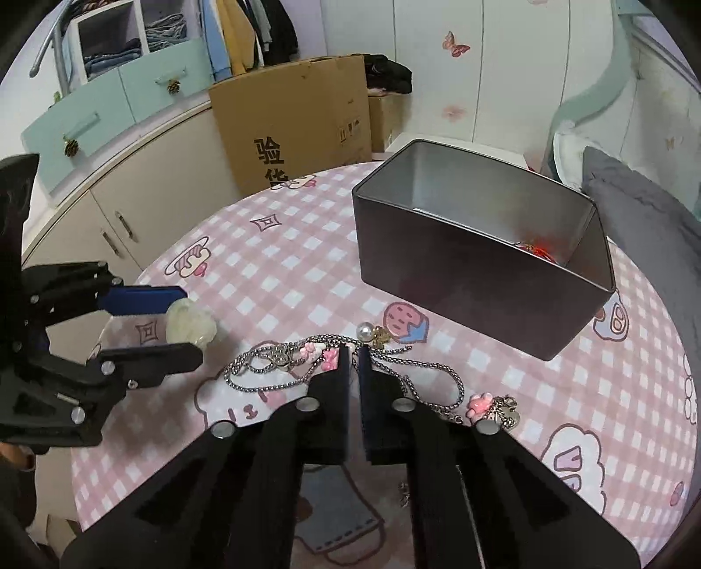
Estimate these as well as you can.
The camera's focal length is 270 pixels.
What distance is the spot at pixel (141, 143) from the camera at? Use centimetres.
54.7 cm from the camera.
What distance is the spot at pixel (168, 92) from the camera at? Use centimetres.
59.6 cm from the camera.
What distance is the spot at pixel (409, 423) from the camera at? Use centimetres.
7.2 cm from the camera.
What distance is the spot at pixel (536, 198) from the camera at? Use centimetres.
15.1 cm from the camera.
